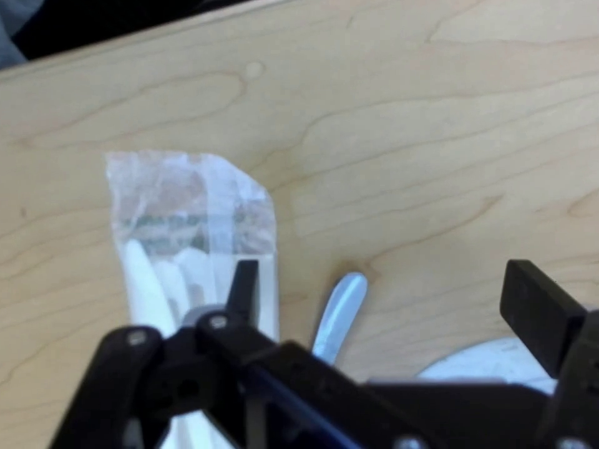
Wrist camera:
the tabletop near (421, 163) depth estimate (meters)	0.169
the plastic packet near (171, 188) depth estimate (meters)	0.158
the fork near (339, 318) z-depth (meters)	0.183
depth at the spot at pixel (508, 26) (meters)	0.157
sensor-to-spot at pixel (513, 19) distance (meters)	0.157
